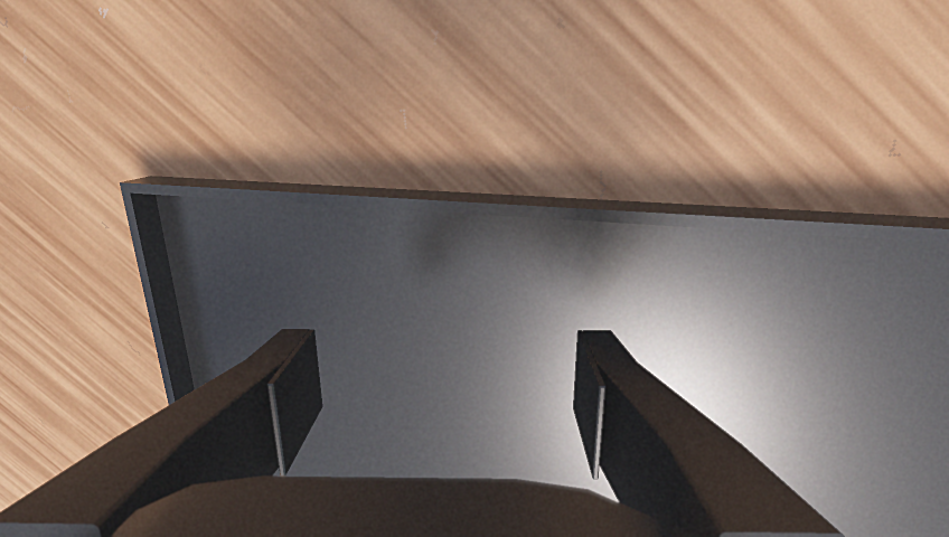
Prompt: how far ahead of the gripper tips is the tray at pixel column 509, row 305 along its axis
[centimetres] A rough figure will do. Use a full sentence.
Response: The axial distance from the jaws to the tray at pixel column 509, row 305 is 4 centimeters.

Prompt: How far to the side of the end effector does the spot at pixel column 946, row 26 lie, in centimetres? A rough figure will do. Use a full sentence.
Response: The side offset from the fingertips to the spot at pixel column 946, row 26 works out to 12 centimeters to the right.

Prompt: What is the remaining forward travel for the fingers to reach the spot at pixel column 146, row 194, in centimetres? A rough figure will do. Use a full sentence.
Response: The approach depth from the fingertips to the spot at pixel column 146, row 194 is about 6 centimeters.

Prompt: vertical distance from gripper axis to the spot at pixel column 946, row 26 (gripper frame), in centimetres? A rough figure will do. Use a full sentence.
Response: The tool-frame vertical offset from the gripper line to the spot at pixel column 946, row 26 comes out to 8 centimeters up.

